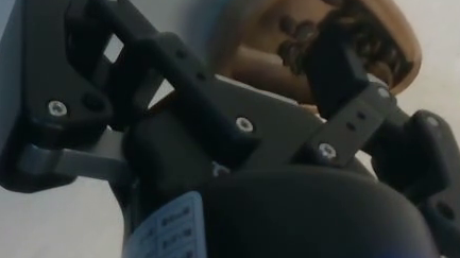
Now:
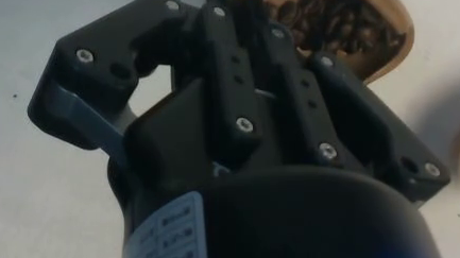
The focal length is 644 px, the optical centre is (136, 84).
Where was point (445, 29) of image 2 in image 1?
out of view
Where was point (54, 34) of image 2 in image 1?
hidden
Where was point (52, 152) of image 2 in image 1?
[110, 211]
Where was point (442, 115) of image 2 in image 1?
out of view
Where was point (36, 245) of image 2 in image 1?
out of view
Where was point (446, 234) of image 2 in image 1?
out of view
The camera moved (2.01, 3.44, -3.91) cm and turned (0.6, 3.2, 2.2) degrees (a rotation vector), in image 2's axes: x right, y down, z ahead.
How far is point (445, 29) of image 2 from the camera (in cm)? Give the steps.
Match in image 1: out of view, so can't triangulate
Depth ≈ 37.8 cm
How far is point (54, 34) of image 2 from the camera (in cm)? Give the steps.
Match in image 1: hidden, so can't triangulate
Depth ≈ 34.7 cm
